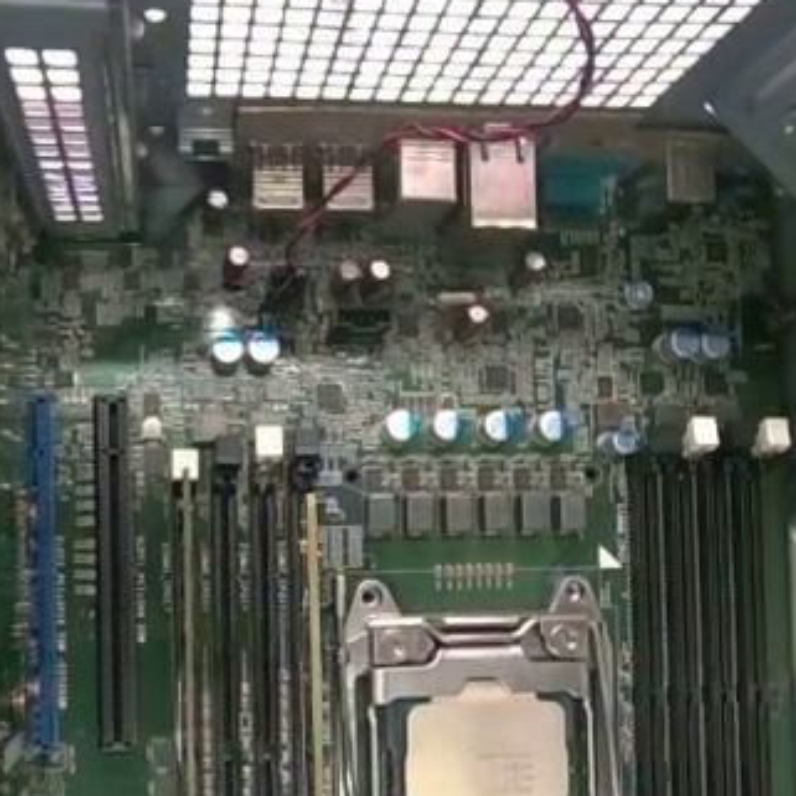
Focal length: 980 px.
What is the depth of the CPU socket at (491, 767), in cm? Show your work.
True size ≈ 7.4 cm
Opposite edges: (343, 767), (618, 767)
Size in pixels = 618 - 343 = 275 px
Distance = focal length · true size / size in pixels = 980 · 7.4 / 275 = 26.4 cm
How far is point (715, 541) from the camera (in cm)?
26.7
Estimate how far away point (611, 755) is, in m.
0.262
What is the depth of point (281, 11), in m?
0.187
